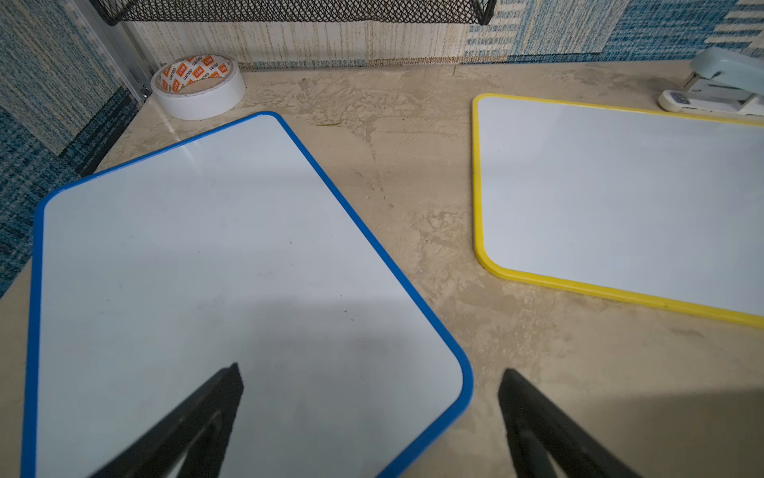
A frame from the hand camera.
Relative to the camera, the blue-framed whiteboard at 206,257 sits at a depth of 189 millimetres.
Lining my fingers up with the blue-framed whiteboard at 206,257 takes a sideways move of 115 millimetres left.
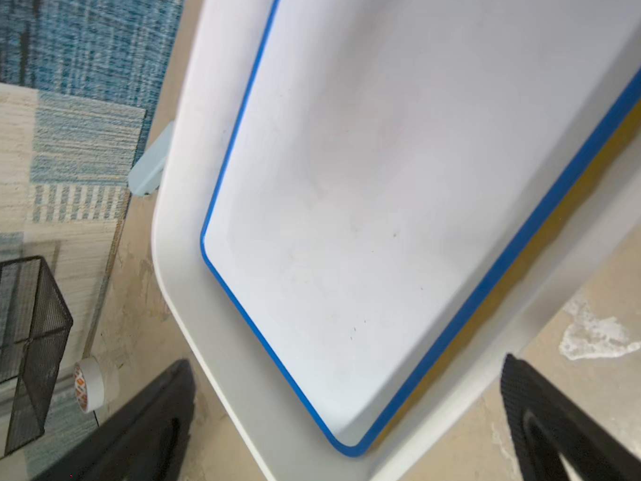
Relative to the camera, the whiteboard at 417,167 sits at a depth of 184 millimetres.
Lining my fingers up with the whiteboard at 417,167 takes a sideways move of 37 millimetres right.
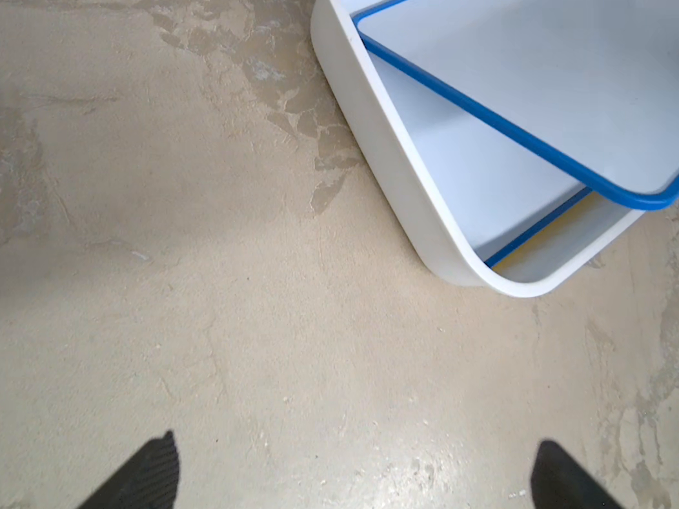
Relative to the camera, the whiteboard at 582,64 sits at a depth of 269 millimetres.
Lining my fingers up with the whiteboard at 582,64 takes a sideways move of 140 millimetres right.
